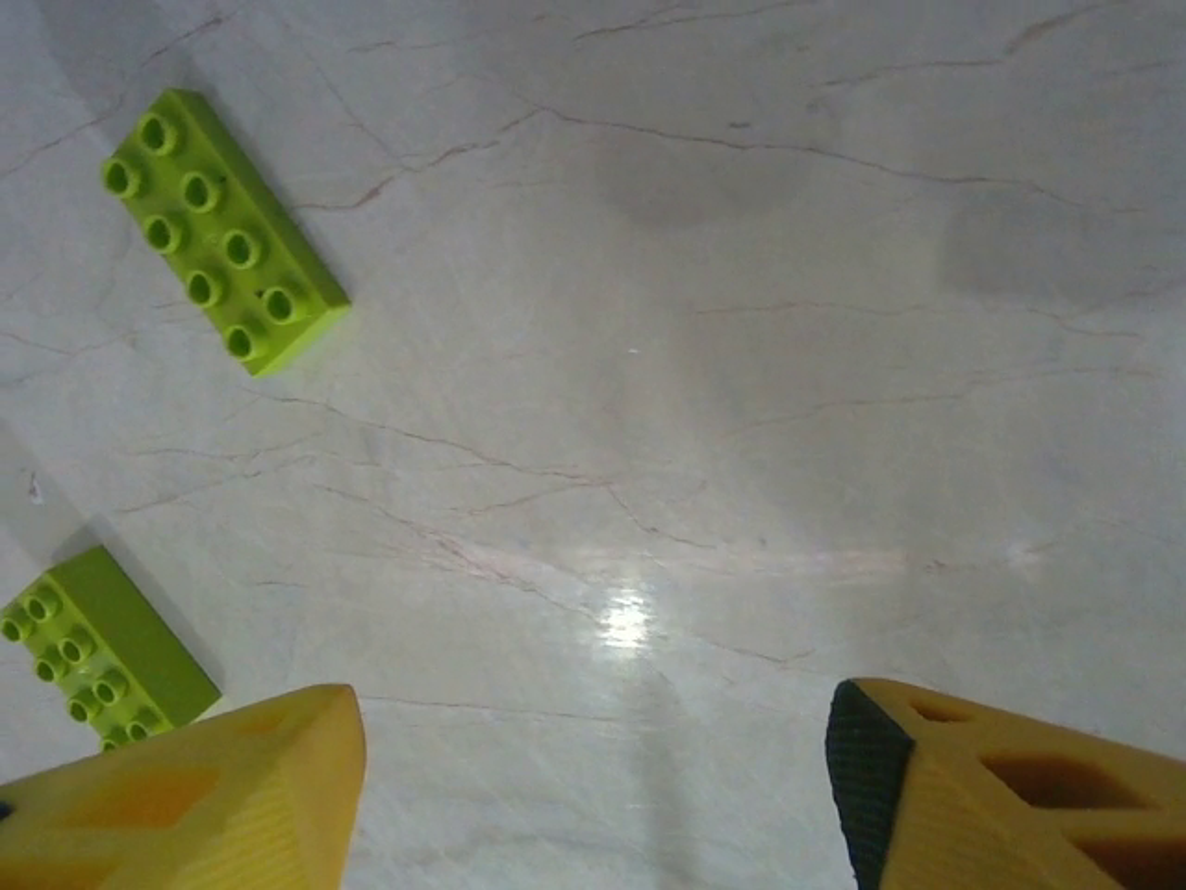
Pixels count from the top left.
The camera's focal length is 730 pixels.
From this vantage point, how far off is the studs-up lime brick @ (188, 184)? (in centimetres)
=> 16.9 cm.
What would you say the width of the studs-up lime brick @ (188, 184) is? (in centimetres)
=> 3.2 cm.
